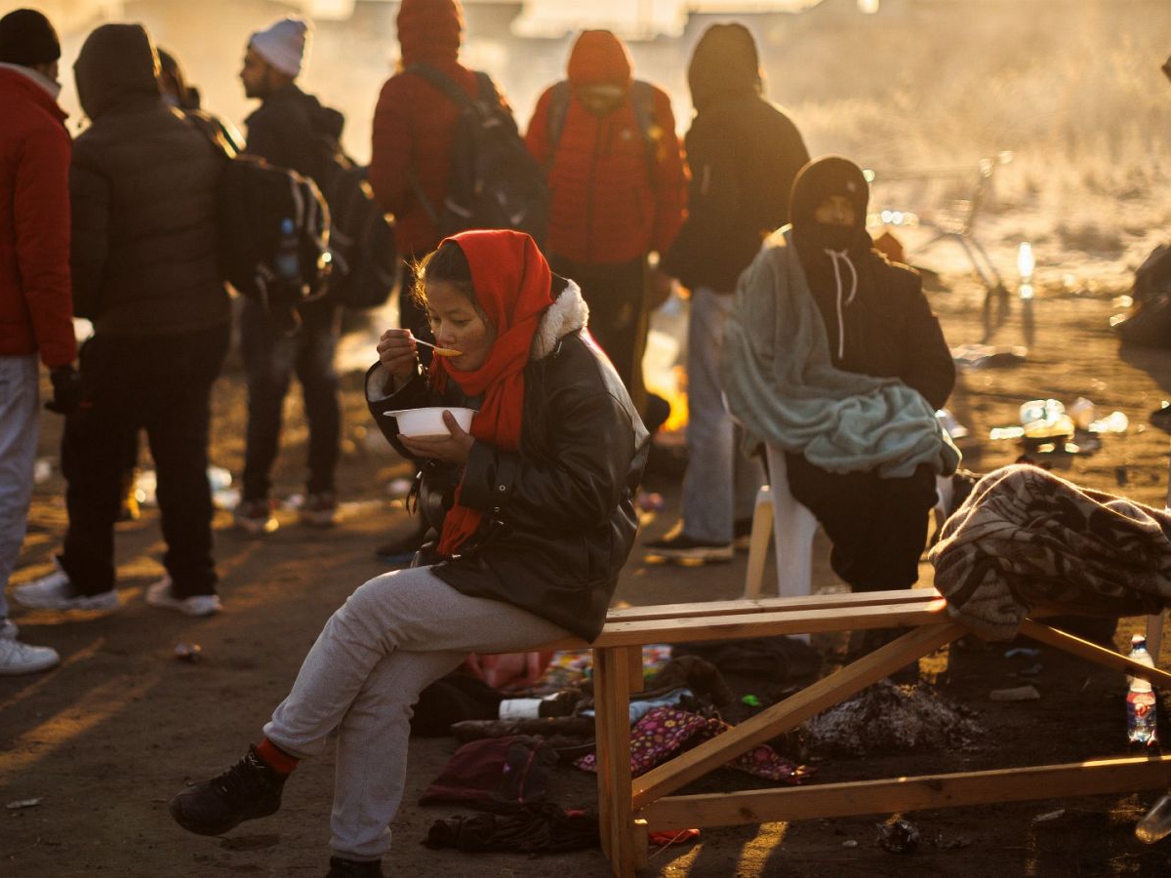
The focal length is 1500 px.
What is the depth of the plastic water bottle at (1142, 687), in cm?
443.4
